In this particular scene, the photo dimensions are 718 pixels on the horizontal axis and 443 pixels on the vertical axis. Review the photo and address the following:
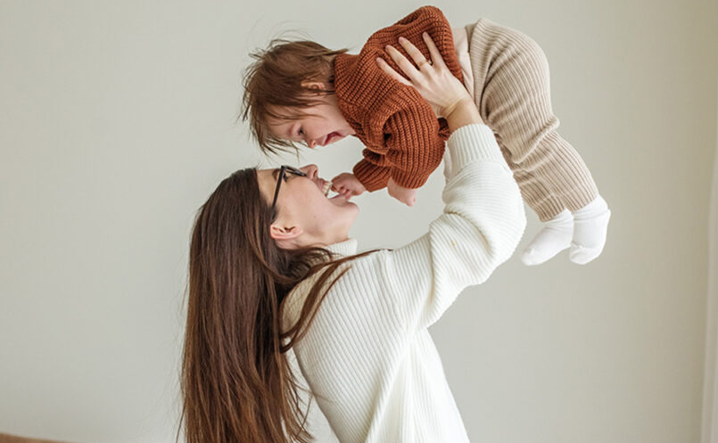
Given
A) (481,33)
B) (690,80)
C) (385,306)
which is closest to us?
(385,306)

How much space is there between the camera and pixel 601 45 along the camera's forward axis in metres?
2.63

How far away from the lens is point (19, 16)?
2.78 m

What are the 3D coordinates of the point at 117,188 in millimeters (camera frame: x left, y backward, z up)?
(865, -2758, 118)

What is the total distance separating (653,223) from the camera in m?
2.63

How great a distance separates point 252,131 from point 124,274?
126 cm

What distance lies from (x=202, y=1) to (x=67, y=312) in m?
1.21

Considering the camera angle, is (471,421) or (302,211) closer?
(302,211)

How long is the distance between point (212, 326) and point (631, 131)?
183 cm

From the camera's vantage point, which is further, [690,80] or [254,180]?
[690,80]

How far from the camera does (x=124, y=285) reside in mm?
2758

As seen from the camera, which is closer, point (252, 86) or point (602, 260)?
point (252, 86)

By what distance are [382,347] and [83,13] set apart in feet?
6.78

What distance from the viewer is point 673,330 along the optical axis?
2.64 m

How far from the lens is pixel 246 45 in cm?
272

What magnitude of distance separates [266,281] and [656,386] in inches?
72.0

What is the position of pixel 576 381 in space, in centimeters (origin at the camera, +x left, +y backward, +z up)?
(-76, -266, -55)

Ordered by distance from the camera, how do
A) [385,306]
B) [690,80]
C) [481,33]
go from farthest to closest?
1. [690,80]
2. [481,33]
3. [385,306]

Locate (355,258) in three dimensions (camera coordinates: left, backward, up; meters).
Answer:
(0.01, -1.27, -0.06)

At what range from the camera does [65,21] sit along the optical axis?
277cm

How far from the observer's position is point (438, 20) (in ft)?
4.46

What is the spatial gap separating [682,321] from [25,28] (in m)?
2.53

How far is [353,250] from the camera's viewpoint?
1537 mm
